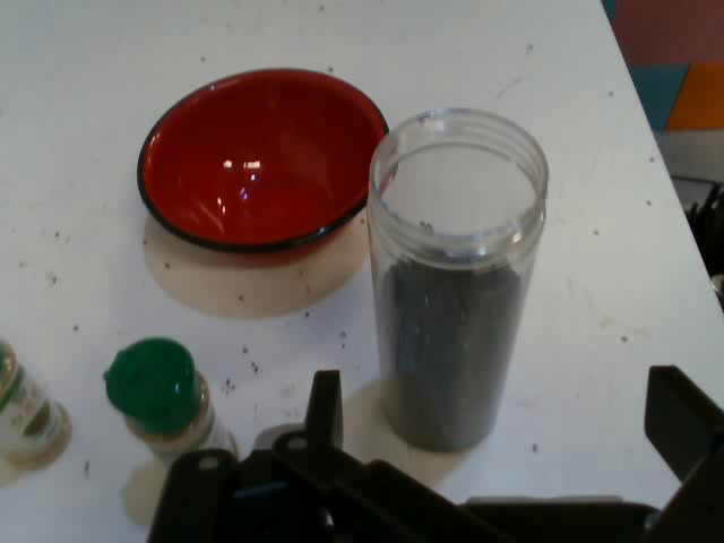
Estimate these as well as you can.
How wide does the jar measure? (in cm) Digits only.

5.8

What distance separates the jar from the camera? (in cm) Digits only.

23.5

